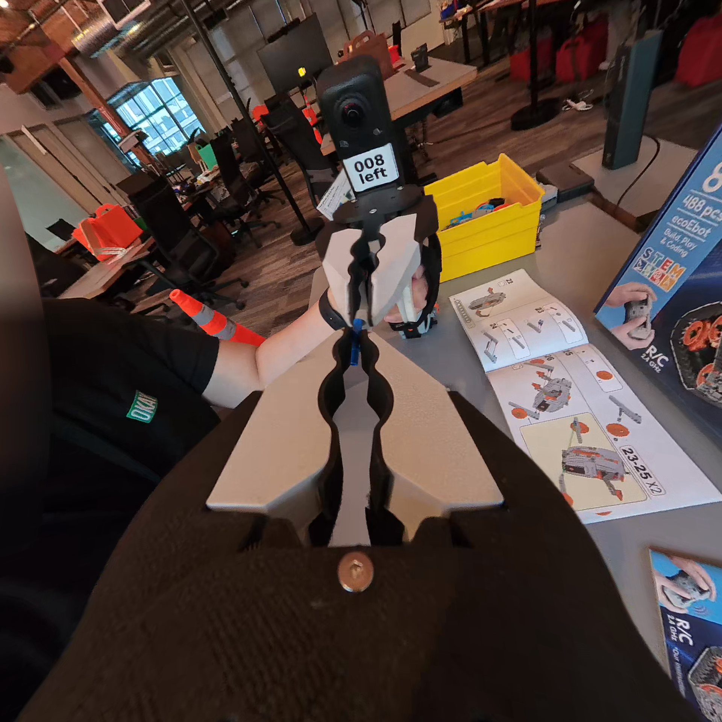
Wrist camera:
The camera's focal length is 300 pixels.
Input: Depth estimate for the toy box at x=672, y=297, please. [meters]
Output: 0.278 m.
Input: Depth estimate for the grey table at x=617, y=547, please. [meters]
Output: 0.247 m.
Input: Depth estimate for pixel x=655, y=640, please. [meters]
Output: 0.210 m.
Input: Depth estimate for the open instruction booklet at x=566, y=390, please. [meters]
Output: 0.338 m.
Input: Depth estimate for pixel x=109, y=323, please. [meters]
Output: 0.362 m.
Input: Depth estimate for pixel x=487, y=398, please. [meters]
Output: 0.378 m.
